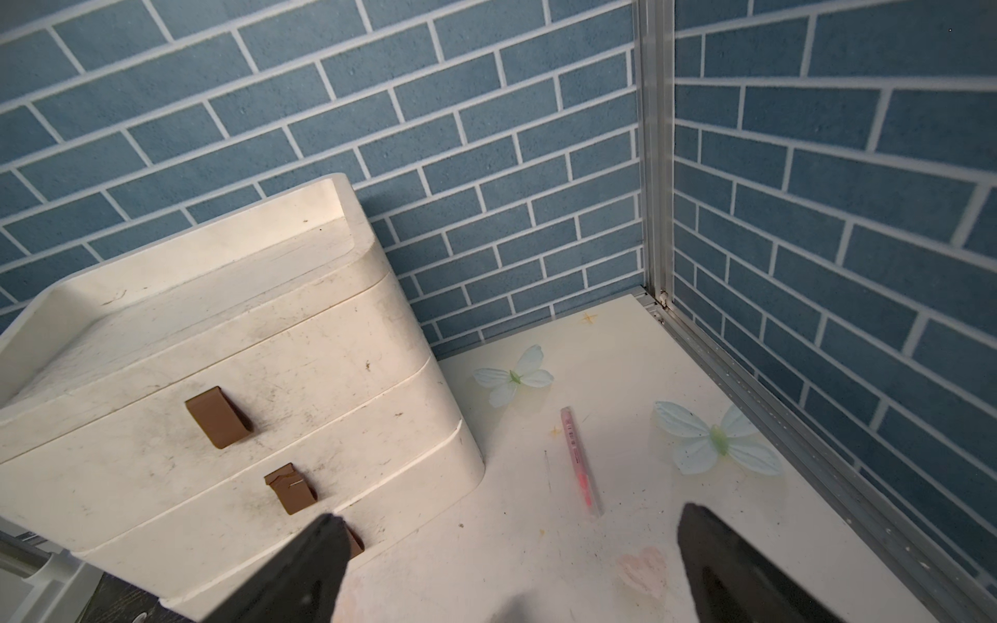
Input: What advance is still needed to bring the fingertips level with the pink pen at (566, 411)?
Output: approx. 259 mm
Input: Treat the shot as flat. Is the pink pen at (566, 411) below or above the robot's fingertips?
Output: above
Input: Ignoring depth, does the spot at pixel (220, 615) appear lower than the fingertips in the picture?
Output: yes
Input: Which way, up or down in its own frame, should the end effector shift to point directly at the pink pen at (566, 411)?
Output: down
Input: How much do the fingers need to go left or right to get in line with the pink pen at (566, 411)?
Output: right: 70 mm
